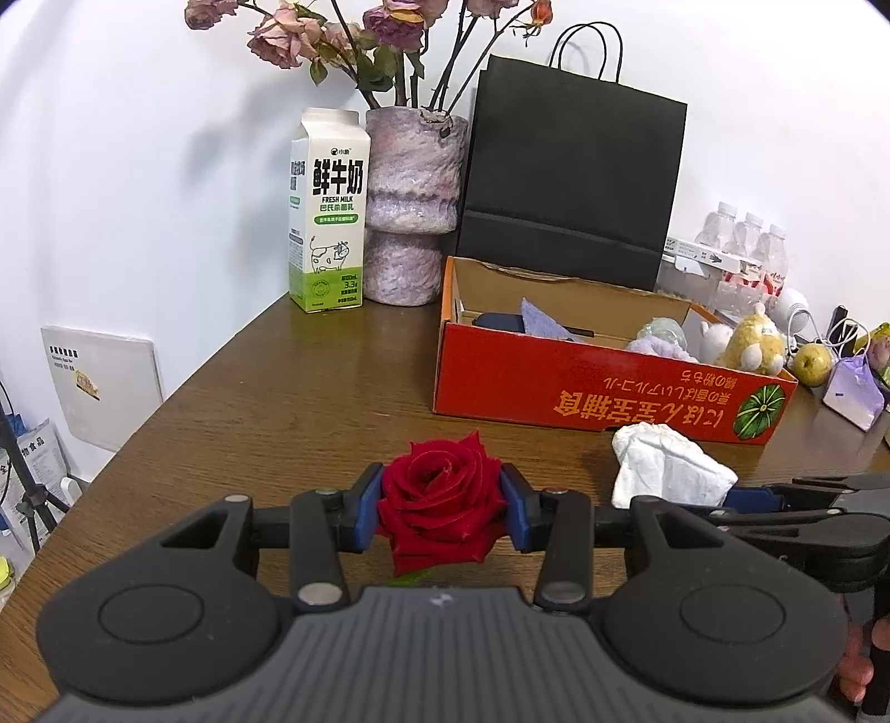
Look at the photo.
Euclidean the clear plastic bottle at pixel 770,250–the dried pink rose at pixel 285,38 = 74.4 cm.
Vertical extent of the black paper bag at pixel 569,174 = 30.7 cm.
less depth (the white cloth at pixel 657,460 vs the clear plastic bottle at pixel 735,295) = The white cloth.
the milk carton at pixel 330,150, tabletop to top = 22.2 cm.
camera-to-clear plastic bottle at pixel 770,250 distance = 51.4 cm.
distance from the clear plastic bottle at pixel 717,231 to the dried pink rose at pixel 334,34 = 60.7 cm.
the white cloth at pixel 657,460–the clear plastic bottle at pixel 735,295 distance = 50.3 cm.
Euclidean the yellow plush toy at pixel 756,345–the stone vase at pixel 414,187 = 37.8 cm.
